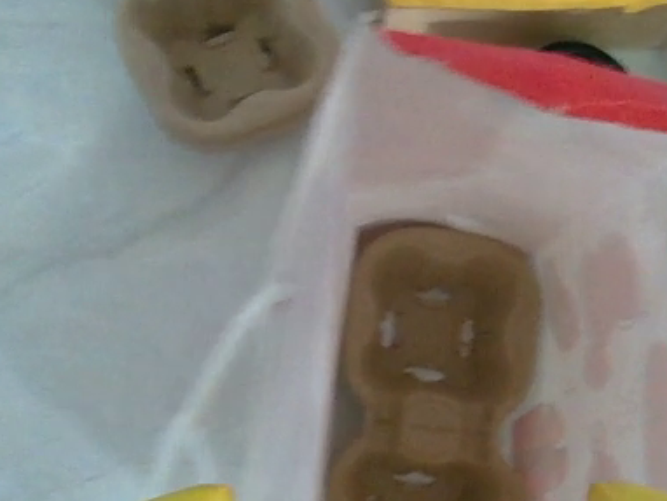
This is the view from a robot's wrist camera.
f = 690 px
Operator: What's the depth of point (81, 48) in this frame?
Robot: 43.3 centimetres
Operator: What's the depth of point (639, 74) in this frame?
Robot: 45.0 centimetres
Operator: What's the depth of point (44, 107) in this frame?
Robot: 42.5 centimetres
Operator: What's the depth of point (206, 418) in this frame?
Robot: 39.3 centimetres
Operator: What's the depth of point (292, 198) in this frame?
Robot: 41.5 centimetres
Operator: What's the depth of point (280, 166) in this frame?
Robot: 42.4 centimetres
